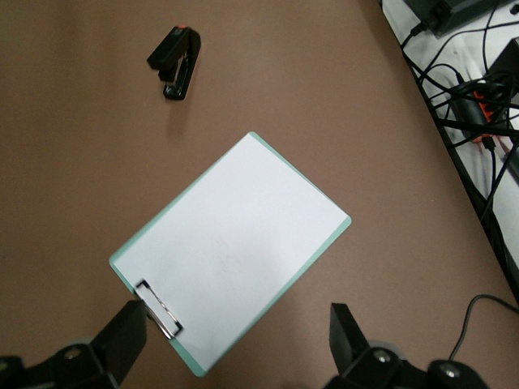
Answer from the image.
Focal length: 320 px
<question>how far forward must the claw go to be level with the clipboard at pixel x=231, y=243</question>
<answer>About 30.3 cm.</answer>
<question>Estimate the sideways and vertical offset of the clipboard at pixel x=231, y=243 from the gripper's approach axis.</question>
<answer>3.1 cm to the left, 4.7 cm down.</answer>
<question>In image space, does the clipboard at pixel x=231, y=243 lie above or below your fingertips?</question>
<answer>Above.</answer>
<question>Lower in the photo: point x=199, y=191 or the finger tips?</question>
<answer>The finger tips.</answer>
